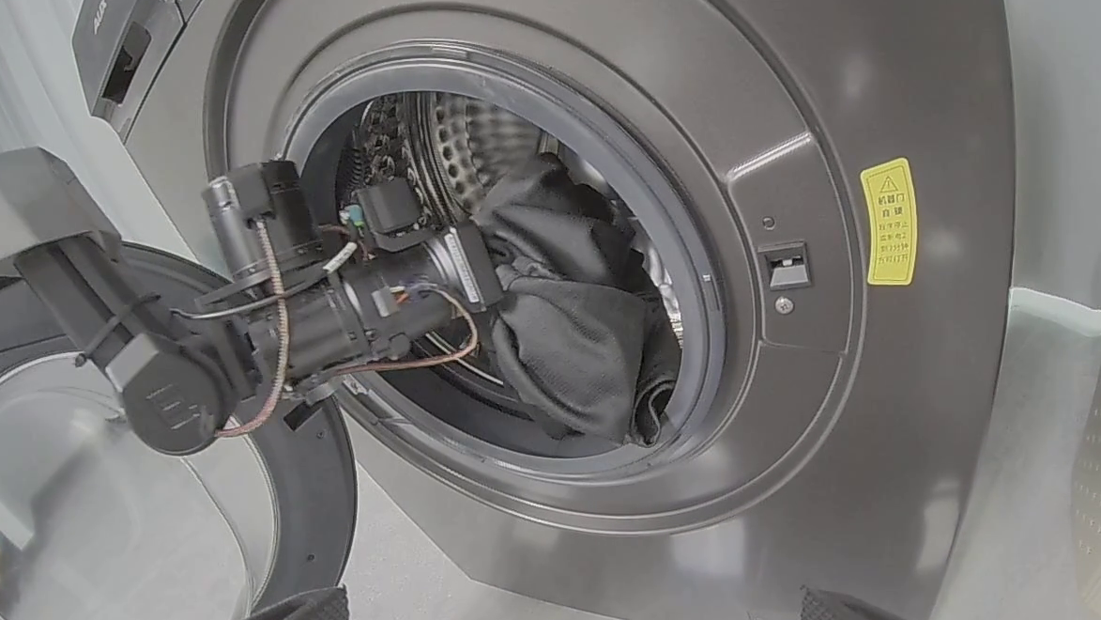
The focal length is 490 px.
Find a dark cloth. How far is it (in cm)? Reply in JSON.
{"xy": [578, 333], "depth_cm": 27.8}
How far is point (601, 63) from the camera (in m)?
0.18
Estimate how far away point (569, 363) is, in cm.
28.5
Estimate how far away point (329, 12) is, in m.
0.21
